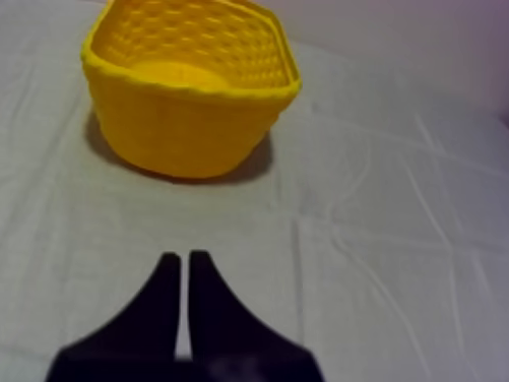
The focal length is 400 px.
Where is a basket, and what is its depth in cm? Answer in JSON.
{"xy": [190, 65], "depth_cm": 44.3}
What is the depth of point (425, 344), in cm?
27.0
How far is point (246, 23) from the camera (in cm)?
40.2
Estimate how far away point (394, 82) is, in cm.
55.8
